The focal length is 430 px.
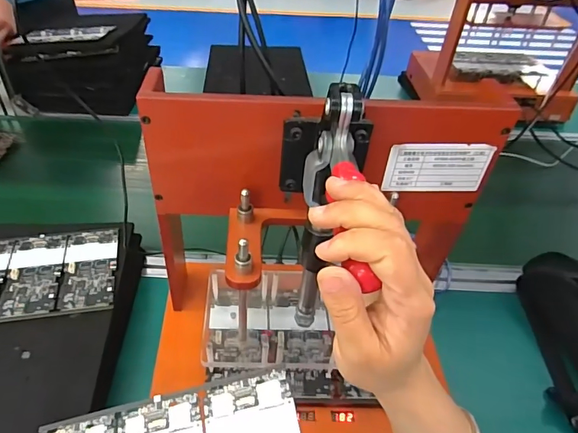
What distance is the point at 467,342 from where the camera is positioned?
2.022 ft

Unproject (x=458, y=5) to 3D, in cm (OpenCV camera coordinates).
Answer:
(34.4, -43.2, 92.0)

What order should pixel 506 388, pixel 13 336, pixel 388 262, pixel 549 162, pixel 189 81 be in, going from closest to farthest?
pixel 388 262 < pixel 13 336 < pixel 506 388 < pixel 549 162 < pixel 189 81

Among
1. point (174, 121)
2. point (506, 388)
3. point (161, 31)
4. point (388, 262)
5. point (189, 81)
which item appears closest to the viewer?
point (388, 262)

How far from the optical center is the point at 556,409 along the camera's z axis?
1.743 ft

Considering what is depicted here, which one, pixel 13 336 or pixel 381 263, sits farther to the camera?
pixel 13 336

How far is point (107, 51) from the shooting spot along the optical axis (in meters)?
0.933

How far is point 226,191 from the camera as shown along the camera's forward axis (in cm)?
38.9

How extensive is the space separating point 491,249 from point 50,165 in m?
1.018

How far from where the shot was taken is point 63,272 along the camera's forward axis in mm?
541

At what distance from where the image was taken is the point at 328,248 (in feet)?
0.732

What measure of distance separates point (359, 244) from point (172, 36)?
8.526 ft

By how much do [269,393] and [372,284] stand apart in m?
0.139

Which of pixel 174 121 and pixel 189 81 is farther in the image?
pixel 189 81

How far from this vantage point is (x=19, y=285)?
520mm

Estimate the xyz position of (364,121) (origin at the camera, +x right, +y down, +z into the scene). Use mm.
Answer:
(58, -74, 343)

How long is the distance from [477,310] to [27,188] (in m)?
0.966

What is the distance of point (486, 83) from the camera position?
41.50 inches

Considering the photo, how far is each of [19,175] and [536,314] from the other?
106.1 centimetres

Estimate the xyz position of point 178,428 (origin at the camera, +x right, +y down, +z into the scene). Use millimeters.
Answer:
(-82, 159, 308)

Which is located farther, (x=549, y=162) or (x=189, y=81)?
(x=189, y=81)

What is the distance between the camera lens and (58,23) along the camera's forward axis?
1.416 metres

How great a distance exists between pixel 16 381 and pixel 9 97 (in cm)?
74.8
